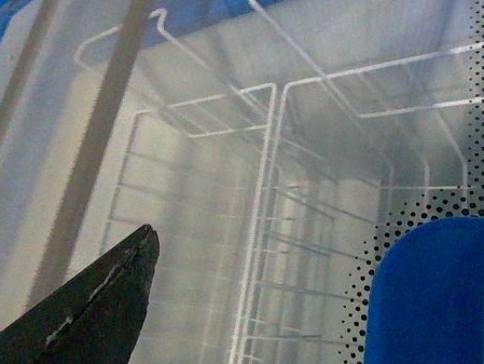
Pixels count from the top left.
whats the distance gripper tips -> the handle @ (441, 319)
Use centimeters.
3.0 centimeters
